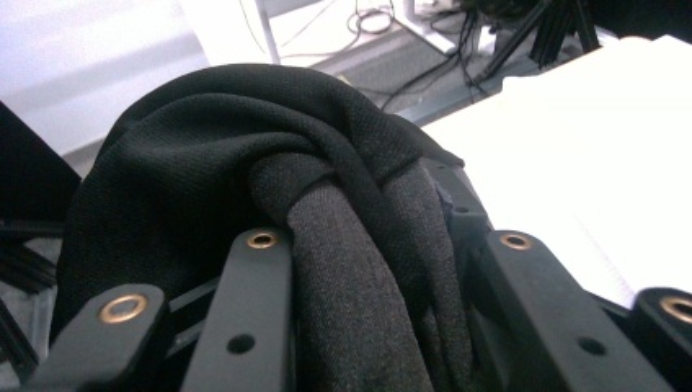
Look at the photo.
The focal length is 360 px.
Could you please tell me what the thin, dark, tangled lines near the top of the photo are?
They appear to be cables lying on the floor.
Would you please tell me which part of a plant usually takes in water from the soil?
The roots
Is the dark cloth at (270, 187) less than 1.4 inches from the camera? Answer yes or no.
no
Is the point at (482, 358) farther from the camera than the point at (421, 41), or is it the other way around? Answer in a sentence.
Of the point at (482, 358) and the point at (421, 41), the more distant from the viewpoint is the point at (421, 41).
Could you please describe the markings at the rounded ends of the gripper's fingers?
Each rounded end has a shiny, brass-coloured ring around a hole.
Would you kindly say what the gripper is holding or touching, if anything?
The gripper is touching a bunched-up piece of black and dark grey fabric.
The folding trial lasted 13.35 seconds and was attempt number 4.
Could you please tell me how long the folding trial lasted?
13.35 seconds
